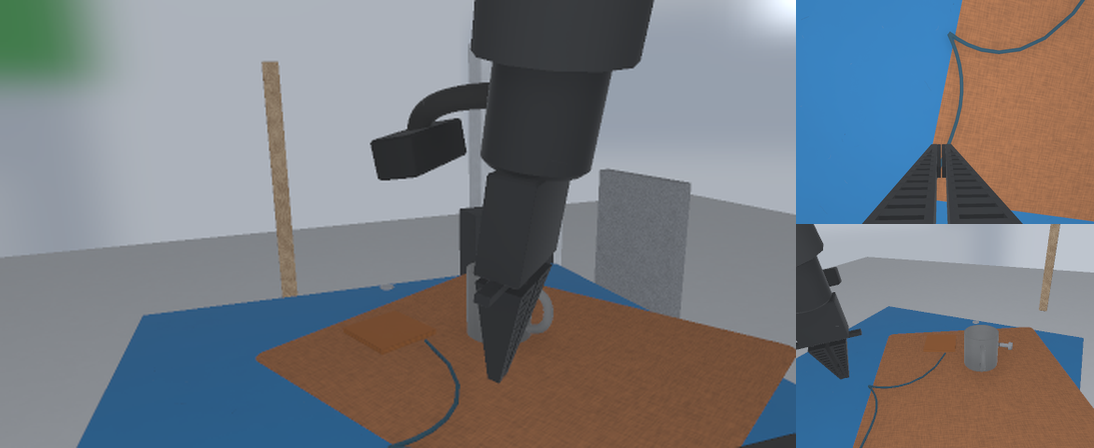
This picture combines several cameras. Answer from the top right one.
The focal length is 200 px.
Question: Point (847,0) or point (1075,85), farther from camera?
Answer: point (1075,85)

Question: How much distance separates the camera from point (899,15) (mm)?
Answer: 213 mm

Question: Estimate depth: point (990,168). Use mm.
Answer: 247 mm

Question: Could you estimate how far point (978,110) is from the camera (mm)?
Answer: 236 mm

Question: depth of point (950,134)
Use mm.
Answer: 233 mm

Question: How far is point (1015,10) from where the picture was taken (mm)?
Answer: 225 mm

